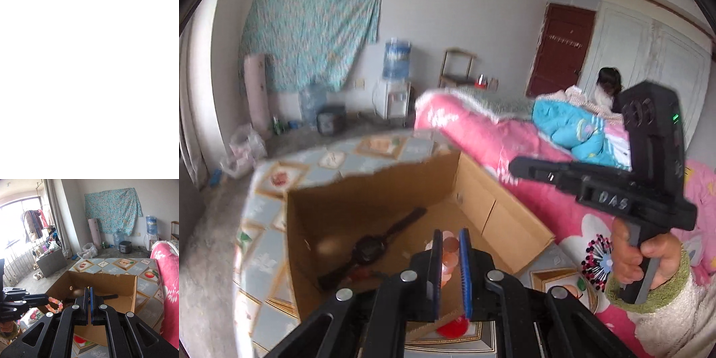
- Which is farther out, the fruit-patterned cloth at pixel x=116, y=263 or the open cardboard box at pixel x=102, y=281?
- The fruit-patterned cloth
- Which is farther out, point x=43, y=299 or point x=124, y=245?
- Point x=124, y=245
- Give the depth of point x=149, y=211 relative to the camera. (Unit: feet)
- 3.7 ft
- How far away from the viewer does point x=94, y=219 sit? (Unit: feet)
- 5.6 ft
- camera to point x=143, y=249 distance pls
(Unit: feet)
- 5.2 ft
